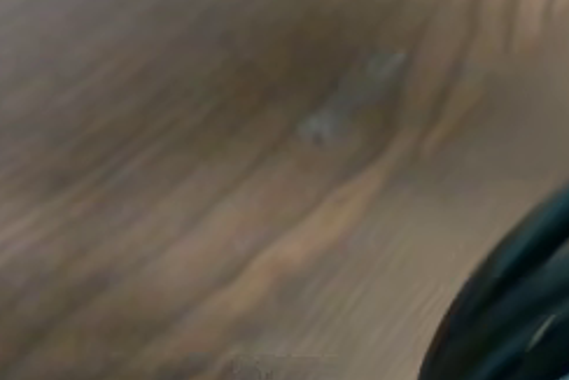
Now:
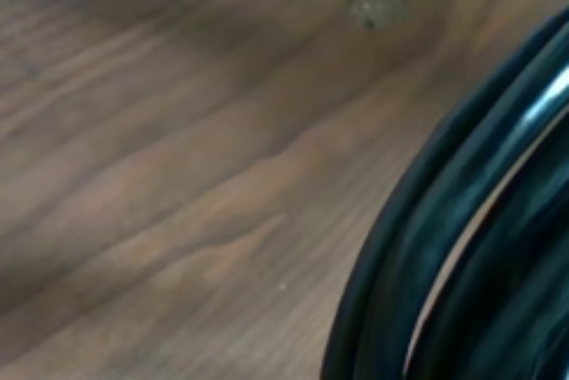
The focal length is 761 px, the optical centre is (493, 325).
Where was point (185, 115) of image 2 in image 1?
[134, 259]
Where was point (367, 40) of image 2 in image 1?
[316, 156]
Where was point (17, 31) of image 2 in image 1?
out of view
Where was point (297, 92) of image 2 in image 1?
[247, 219]
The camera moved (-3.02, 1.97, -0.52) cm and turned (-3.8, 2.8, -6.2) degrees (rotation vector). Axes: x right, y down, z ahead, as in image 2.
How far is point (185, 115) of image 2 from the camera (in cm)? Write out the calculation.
In image 1: (134, 259)
Lens distortion: small
Corrected for the turn = (134, 259) rotated by (3.8, -2.8, 6.2) degrees = (96, 164)
Shift in x = 96 - 185 = -89 px
Pixels from centre = 96 - 493 = -397 px
Depth = (focal length * move right - pixels from centre * move ahead) / shift = (761 * (-3.02) - (-397) * (-0.52)) / (-89) = (-2298.22 - 206.44) / (-89) = -2504.66 / (-89) = 28.1 cm
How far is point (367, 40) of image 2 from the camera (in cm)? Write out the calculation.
In image 1: (316, 156)
Lens distortion: small
Corrected for the turn = (316, 156) rotated by (3.8, -2.8, 6.2) degrees = (296, 79)
Shift in x = 296 - 367 = -71 px
Pixels from centre = 296 - 493 = -197 px
Depth = (focal length * move right - pixels from centre * move ahead) / shift = (761 * (-3.02) - (-197) * (-0.52)) / (-71) = (-2298.22 - 102.44) / (-71) = -2400.66 / (-71) = 33.8 cm
